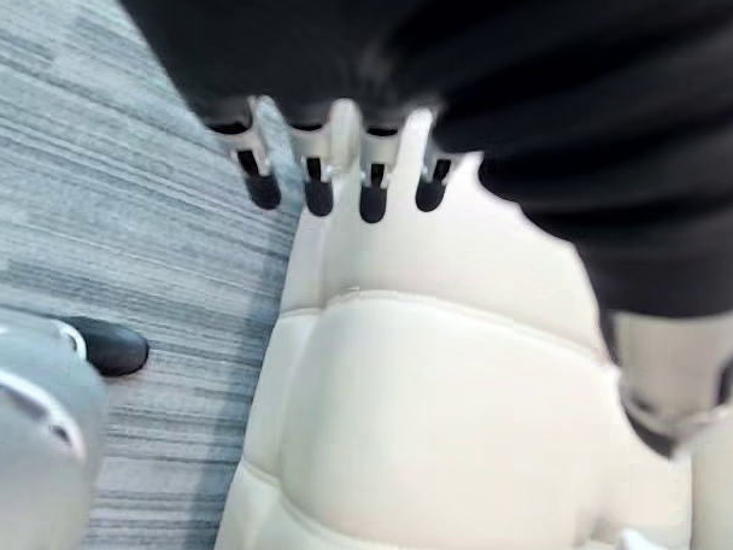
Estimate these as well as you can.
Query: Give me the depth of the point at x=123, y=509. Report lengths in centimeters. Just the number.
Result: 46
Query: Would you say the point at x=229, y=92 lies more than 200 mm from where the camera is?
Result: nope
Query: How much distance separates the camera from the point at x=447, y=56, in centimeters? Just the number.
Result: 7
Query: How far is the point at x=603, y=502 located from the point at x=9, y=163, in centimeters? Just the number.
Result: 78
